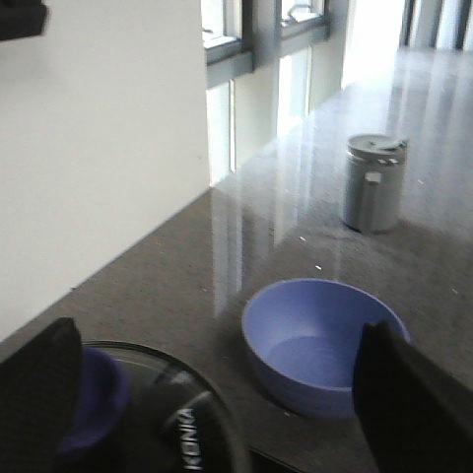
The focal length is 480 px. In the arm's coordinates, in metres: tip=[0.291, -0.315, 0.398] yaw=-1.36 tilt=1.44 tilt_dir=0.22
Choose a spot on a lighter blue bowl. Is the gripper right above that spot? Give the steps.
Lighter blue bowl: at (303, 324)
Where the gripper would land: below the picture
Offset right in the picture: about 0.081 m
Offset up in the picture: about 0.310 m
Picture right, in the arm's axes = (cos(yaw), sin(yaw)) = (cos(-1.36), sin(-1.36)) = (0.209, -0.978)
Picture up, in the arm's axes = (-sin(yaw), cos(yaw)) = (0.978, 0.209)
Move = offset right * picture right + offset up * picture up = 0.081 * (0.209, -0.978) + 0.310 * (0.978, 0.209) = (0.320, -0.014) m
Goal = tip + move = (0.291, -0.315) + (0.320, -0.014) = (0.611, -0.329) m
Length of the move = sqrt(0.320^2 + (-0.014)^2) = 0.320 m
Lined up (within 0.02 m)? 0.320 >= 0.02, so no
